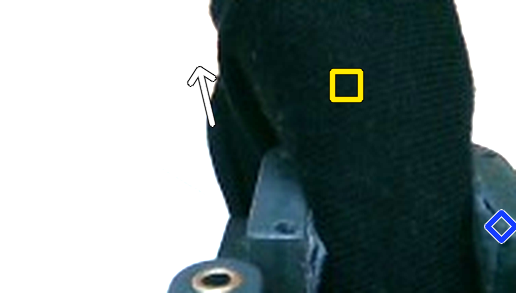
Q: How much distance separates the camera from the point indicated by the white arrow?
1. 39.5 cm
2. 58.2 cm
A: 1
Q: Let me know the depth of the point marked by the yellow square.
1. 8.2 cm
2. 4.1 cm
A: 1
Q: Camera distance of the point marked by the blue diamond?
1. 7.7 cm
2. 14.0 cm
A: 1
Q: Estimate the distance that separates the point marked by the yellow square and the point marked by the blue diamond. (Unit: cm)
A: 2.9 cm
